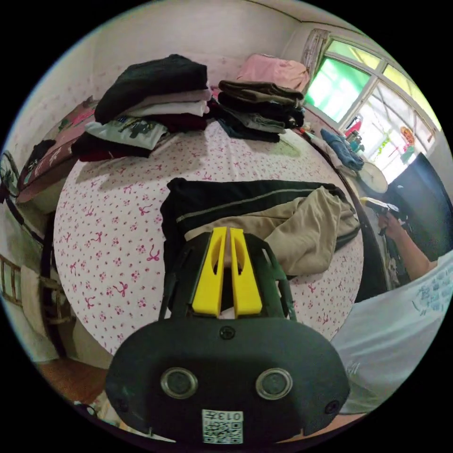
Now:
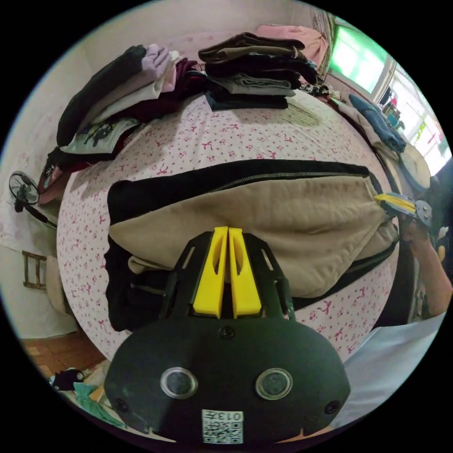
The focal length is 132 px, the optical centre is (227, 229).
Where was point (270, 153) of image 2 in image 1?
[276, 175]
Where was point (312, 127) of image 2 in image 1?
[296, 157]
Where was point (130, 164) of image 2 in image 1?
[169, 166]
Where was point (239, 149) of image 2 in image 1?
[258, 170]
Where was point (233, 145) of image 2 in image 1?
[253, 167]
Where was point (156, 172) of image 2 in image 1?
[201, 177]
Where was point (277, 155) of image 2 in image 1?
[280, 177]
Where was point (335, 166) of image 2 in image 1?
[315, 184]
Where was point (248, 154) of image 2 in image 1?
[264, 174]
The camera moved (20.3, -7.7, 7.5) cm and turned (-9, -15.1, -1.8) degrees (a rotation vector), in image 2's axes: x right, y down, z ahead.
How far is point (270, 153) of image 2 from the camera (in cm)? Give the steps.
In image 1: (276, 175)
Lens distortion: too large to triangulate
Depth: about 29.4 cm
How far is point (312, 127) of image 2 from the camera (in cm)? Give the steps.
In image 1: (296, 157)
Lens distortion: too large to triangulate
Depth: about 34.0 cm
